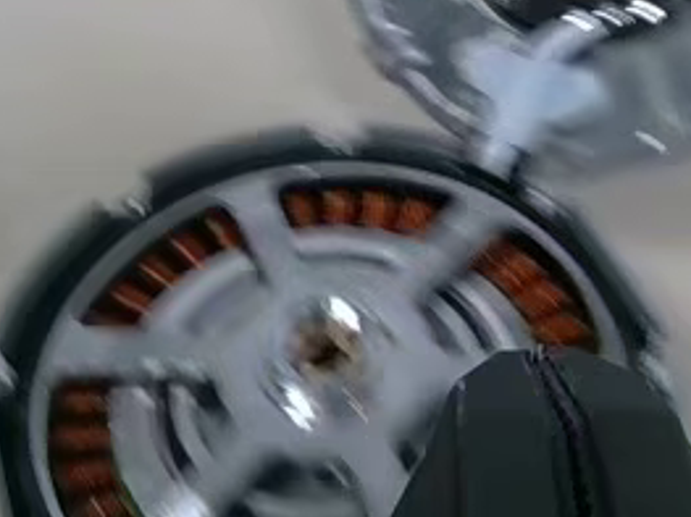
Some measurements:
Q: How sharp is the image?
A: The image is blurry, with motion blur across much of it.
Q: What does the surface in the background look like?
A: A plain, pale beige-grey surface
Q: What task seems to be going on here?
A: A gripper seems to be handling or working on motor parts.
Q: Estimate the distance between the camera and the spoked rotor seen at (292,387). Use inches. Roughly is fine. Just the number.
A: 6
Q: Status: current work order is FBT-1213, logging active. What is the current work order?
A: FBT-1213
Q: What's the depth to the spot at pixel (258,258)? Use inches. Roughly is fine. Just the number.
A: 6
